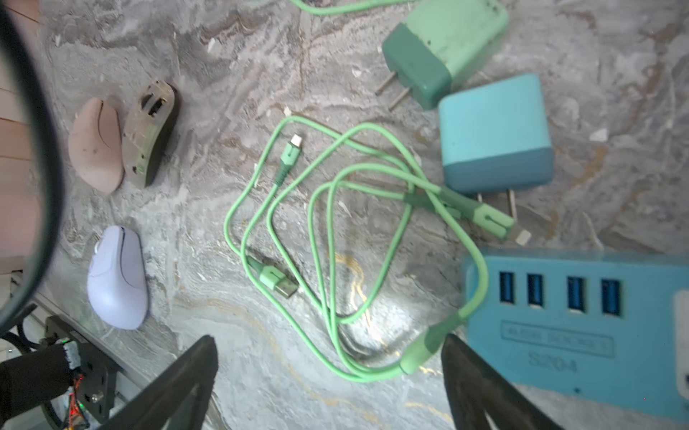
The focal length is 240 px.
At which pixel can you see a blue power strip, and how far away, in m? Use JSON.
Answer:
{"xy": [577, 320], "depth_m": 0.095}

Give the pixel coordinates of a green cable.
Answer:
(331,224)

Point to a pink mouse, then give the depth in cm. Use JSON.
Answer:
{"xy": [96, 144], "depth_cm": 28.0}

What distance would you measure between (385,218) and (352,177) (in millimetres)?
36

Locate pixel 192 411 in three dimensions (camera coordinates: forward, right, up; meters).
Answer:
(0.080, -0.046, -0.062)

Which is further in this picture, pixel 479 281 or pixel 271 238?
pixel 271 238

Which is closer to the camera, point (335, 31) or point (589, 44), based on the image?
point (589, 44)

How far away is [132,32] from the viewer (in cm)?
30.0

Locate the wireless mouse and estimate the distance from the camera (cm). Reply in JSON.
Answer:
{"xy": [149, 133], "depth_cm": 24.5}

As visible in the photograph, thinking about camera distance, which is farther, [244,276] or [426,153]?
[244,276]

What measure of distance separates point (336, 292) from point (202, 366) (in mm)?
102

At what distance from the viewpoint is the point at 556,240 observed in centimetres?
12.1

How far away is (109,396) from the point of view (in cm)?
29.4

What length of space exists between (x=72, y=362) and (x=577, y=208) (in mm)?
527

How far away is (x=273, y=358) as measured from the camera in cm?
19.7

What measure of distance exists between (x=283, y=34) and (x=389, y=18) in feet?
0.288

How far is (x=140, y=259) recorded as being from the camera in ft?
0.911

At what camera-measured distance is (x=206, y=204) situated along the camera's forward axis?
0.771 feet

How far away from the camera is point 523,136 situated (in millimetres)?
106

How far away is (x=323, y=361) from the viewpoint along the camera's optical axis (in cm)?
17.4

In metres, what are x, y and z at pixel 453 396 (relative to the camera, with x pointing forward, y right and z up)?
(0.087, 0.045, -0.062)
